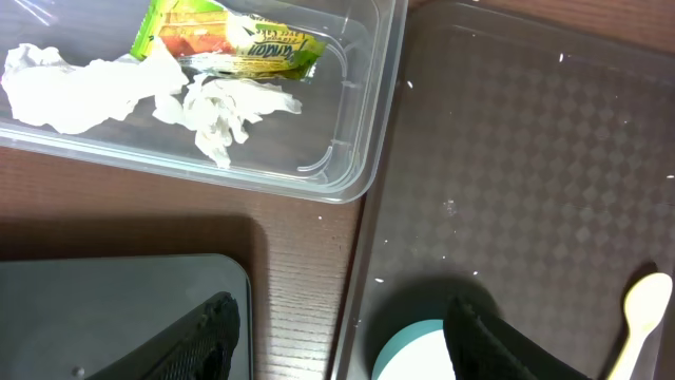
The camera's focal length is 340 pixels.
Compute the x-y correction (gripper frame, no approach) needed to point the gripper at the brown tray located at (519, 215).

151 mm to the right and 73 mm down.

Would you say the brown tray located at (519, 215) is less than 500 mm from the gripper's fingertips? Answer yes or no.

Yes.

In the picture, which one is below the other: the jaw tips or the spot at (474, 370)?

The spot at (474, 370).

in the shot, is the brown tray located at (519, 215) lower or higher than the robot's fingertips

Higher.

